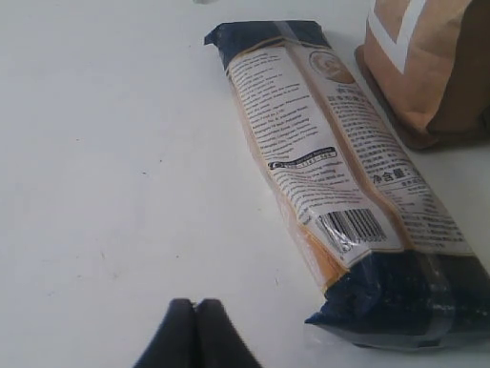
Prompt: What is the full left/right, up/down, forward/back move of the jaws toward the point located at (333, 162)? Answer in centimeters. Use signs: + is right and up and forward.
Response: [7.9, 0.3, 15.4]

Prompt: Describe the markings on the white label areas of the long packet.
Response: Dense small printed text and barcodes

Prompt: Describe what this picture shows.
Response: A long plastic packet with dark blue ends and printed labels lies on a white surface, next to part of a brown package, with a dark gripper tip at the bottom edge.

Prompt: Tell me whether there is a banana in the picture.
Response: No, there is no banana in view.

